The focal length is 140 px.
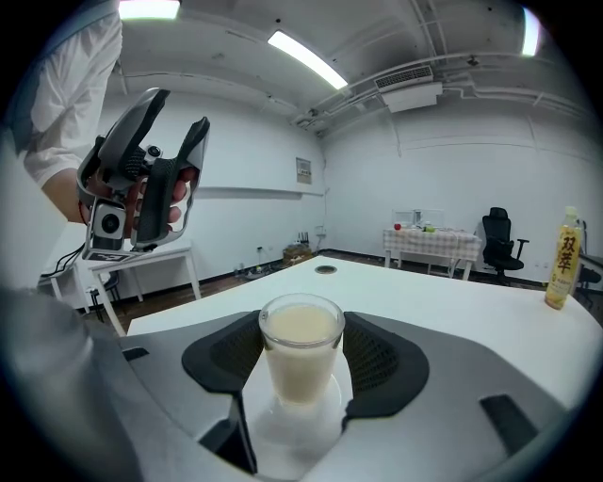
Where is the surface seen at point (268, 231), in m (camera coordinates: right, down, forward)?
(-0.634, -0.195, 2.596)

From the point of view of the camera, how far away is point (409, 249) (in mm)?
1328

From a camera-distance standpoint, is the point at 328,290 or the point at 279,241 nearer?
the point at 328,290

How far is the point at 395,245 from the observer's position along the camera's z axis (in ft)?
4.76

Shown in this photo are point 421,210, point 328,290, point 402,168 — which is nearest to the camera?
point 328,290

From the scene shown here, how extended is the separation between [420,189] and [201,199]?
3.55 m

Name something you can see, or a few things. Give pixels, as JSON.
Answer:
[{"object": "yellow drink bottle", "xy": [563, 259]}, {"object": "clear glass cup", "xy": [301, 353]}]

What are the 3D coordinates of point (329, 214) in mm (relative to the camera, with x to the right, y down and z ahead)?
(672, -678, 3431)

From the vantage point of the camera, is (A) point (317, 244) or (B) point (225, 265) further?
(A) point (317, 244)

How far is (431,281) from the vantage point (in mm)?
282

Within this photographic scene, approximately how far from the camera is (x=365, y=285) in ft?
1.06

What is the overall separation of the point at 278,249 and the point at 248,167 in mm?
1619

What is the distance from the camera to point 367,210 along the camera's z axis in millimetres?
2730

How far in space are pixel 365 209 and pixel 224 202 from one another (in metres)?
2.63

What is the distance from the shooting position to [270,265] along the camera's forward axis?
105.31 inches

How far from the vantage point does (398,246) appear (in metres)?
1.43

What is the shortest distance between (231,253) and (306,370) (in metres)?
2.42

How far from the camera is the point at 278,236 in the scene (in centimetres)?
275.6
